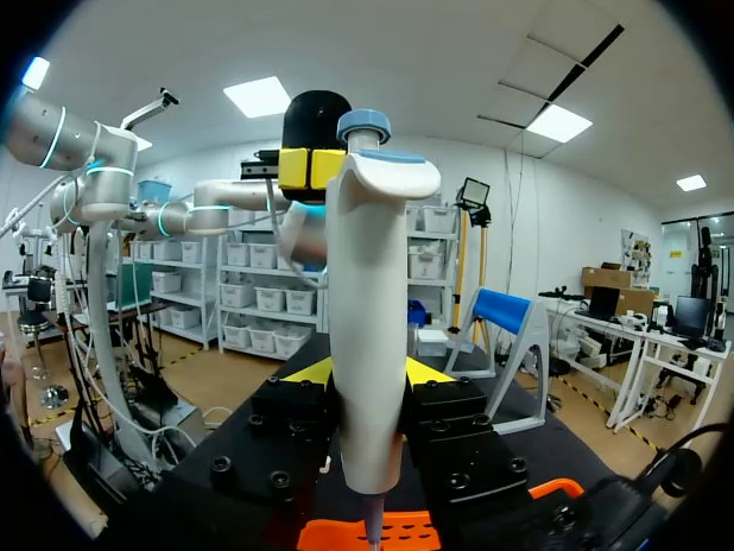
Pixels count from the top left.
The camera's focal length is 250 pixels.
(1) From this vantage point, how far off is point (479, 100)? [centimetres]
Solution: 172.2 centimetres.
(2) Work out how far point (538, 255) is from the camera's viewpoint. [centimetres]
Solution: 257.1 centimetres.
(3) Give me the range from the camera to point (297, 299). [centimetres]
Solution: Roughly 232.1 centimetres from the viewpoint.
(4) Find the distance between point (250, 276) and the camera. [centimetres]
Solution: 275.1 centimetres, roughly.
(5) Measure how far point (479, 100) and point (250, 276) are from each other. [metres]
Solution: 3.089 metres or so.
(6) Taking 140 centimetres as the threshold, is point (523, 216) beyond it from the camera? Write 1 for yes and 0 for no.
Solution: 1
